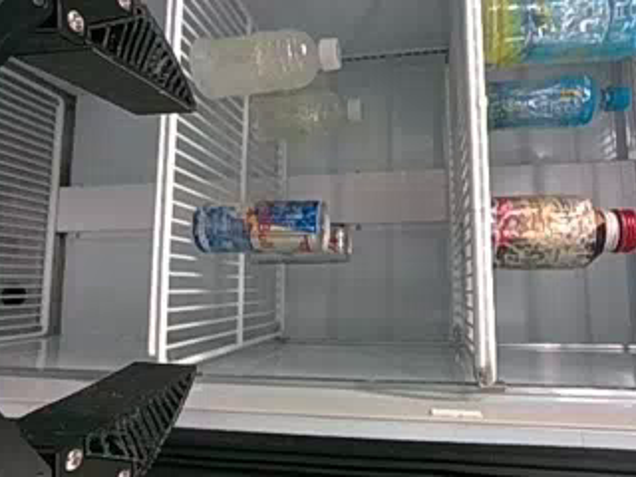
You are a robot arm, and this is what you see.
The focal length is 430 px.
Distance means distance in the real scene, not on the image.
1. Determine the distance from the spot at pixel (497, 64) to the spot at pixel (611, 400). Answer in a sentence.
The actual distance between the spot at pixel (497, 64) and the spot at pixel (611, 400) is close to 302mm.
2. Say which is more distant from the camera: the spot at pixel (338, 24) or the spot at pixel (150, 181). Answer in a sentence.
From the camera's viewpoint, the farther of the spot at pixel (338, 24) and the spot at pixel (150, 181) is the spot at pixel (150, 181).
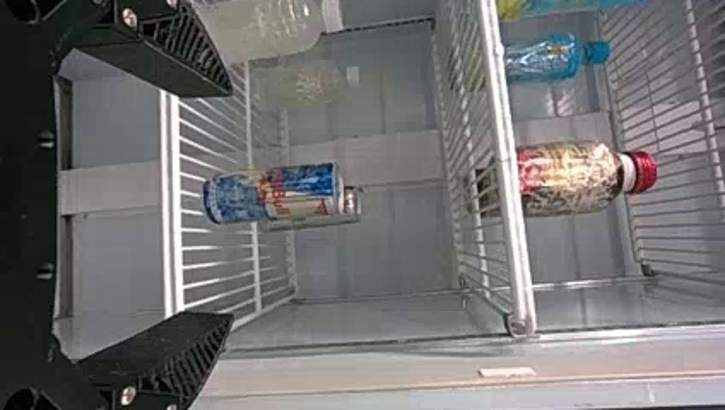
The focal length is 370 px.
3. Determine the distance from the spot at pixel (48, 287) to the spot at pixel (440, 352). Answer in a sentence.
The actual distance between the spot at pixel (48, 287) and the spot at pixel (440, 352) is close to 275mm.
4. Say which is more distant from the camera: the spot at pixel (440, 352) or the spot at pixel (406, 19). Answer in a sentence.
From the camera's viewpoint, the farther of the spot at pixel (440, 352) and the spot at pixel (406, 19) is the spot at pixel (406, 19).
